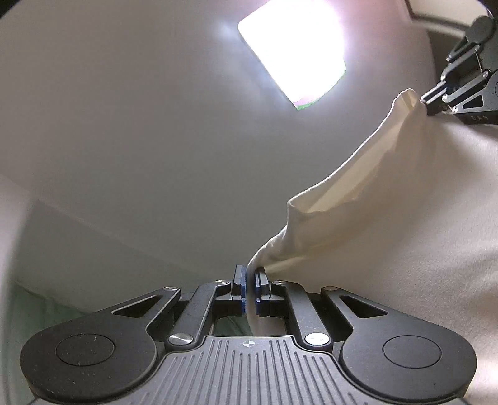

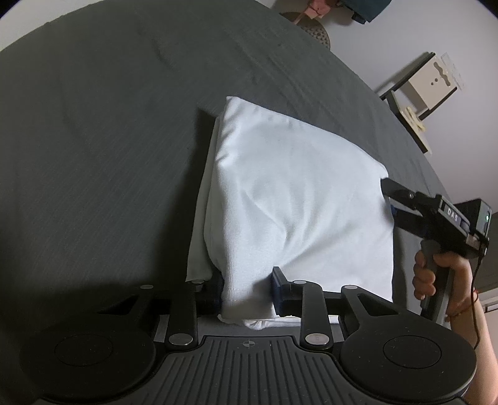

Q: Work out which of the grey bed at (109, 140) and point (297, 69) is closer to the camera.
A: the grey bed at (109, 140)
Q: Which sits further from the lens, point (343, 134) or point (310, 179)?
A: point (343, 134)
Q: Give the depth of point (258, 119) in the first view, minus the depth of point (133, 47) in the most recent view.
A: 25.5 inches
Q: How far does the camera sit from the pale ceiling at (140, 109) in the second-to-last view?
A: about 25.2 inches
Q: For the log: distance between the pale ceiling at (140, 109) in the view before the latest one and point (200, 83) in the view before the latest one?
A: about 8.5 inches
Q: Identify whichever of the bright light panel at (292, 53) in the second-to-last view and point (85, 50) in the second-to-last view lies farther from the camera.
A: the bright light panel at (292, 53) in the second-to-last view
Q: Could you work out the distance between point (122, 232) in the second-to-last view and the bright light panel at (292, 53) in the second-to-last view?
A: about 35.6 inches
